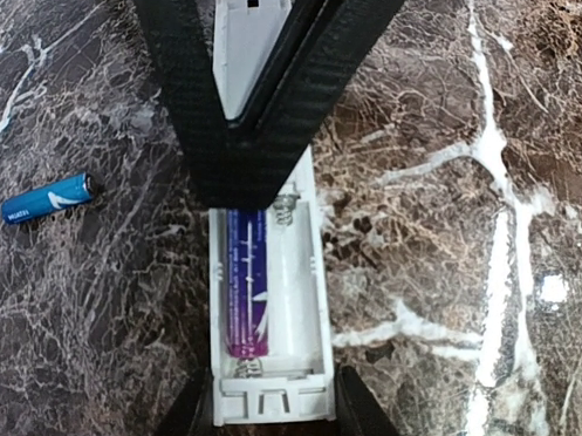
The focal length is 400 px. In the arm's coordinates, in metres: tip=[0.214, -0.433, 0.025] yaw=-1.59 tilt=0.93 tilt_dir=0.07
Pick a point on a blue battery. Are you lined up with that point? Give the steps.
Blue battery: at (72, 192)
Where the gripper would land if it went straight down: (276, 384)
Gap right in the image ≈ -0.074 m
Gap up in the image ≈ 0.063 m
Image right, in the arm's axes = (cos(yaw), sin(yaw)) = (cos(-1.59), sin(-1.59)) = (-0.019, -1.000)
Image up, in the arm's axes = (-sin(yaw), cos(yaw)) = (1.000, -0.019)
Move = gap right × image right + gap up × image up = -0.074 × (-0.019, -1.000) + 0.063 × (1.000, -0.019) = (0.064, 0.073) m
New position = tip + move = (0.214, -0.433) + (0.064, 0.073) = (0.278, -0.360) m
Length of the move = √(0.064² + 0.073²) = 0.097 m
Lined up (within 0.02 m)? 0.097 ≥ 0.02, so no
